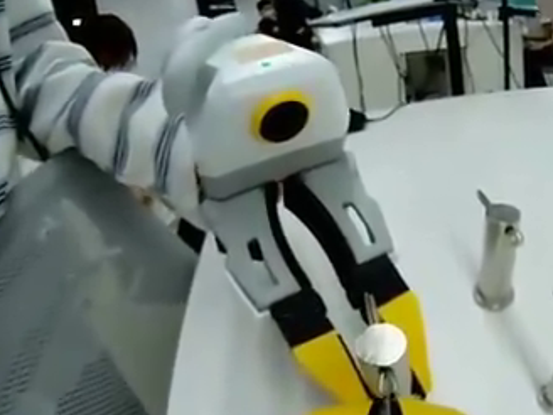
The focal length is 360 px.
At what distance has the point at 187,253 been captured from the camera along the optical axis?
1.113ft

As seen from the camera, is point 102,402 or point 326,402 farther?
point 102,402

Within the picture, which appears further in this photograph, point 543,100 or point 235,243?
point 543,100

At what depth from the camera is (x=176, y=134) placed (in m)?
0.23

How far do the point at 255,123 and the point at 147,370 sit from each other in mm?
202

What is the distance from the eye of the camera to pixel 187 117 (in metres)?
0.16

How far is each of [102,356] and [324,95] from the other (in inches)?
8.92

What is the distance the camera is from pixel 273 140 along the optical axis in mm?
156

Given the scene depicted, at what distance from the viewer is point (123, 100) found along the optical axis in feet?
0.83

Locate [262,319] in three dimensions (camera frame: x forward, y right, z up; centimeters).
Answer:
(24.1, -1.2, -7.6)

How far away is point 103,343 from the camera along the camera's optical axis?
233 mm

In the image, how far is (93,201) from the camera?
0.28 m

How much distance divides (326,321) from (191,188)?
0.12 meters

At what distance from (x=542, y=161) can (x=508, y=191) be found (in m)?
0.08

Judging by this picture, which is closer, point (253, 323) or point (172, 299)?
point (253, 323)

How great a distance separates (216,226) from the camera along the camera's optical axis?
0.17m

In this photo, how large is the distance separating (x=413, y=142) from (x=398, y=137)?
0.03m

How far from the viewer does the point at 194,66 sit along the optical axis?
0.15 metres

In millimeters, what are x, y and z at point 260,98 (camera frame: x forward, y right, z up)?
(138, -8, 43)

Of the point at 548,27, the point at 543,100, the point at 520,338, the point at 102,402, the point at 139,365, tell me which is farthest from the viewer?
the point at 548,27

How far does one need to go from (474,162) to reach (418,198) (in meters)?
0.09

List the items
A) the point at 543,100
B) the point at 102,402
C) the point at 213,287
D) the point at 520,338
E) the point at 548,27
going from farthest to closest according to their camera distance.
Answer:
1. the point at 548,27
2. the point at 543,100
3. the point at 213,287
4. the point at 102,402
5. the point at 520,338

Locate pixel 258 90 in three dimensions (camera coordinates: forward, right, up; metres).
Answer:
(0.136, -0.009, 0.046)
